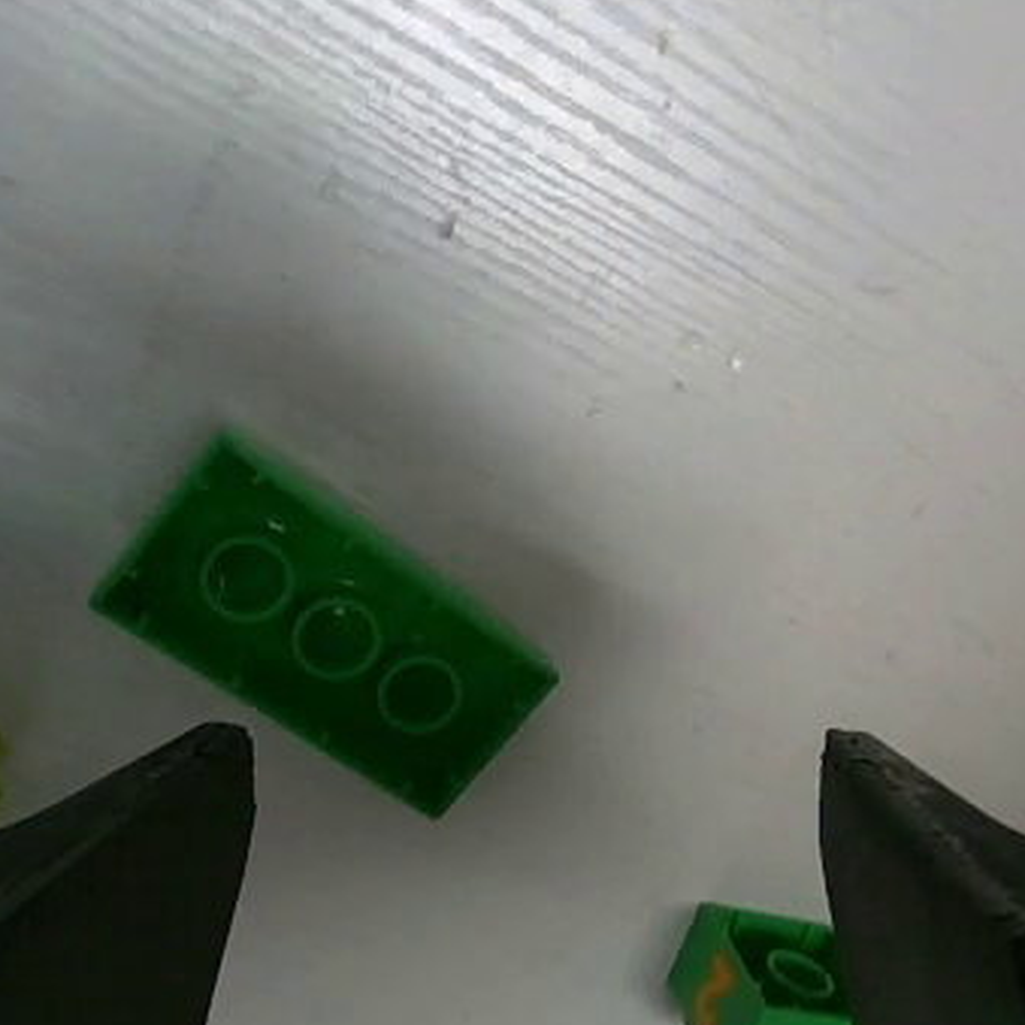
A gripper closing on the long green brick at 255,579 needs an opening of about 3.3 centimeters.
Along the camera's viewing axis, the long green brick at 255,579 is 17.4 centimeters out.
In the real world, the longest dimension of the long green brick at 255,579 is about 6.4 centimeters.
